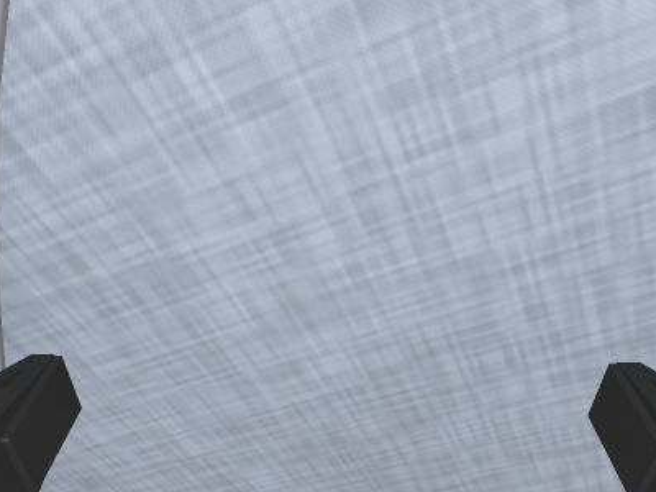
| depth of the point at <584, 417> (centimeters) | 11.3 |
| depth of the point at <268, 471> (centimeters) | 12.7 |
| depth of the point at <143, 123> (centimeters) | 7.5 |
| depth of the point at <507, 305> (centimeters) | 9.5 |
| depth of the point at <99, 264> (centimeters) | 9.1 |
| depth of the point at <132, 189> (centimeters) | 8.2 |
